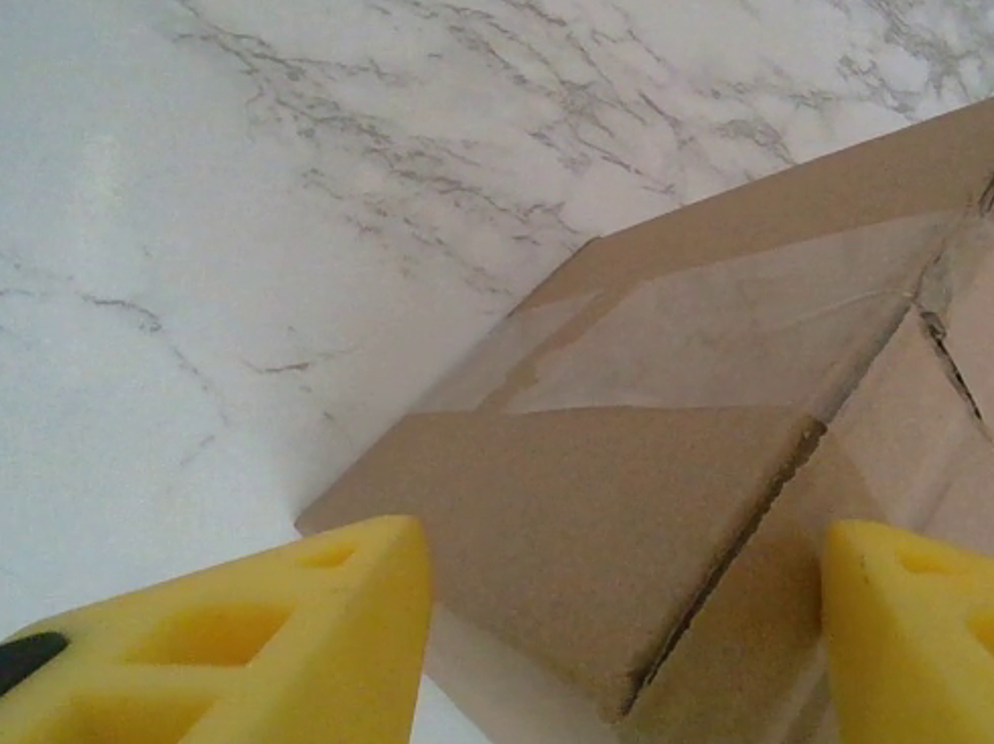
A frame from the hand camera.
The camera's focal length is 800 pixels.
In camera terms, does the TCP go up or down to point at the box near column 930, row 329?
up

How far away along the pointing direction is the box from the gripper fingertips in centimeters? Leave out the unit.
2.0

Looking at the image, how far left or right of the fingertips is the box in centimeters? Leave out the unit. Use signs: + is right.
3.9

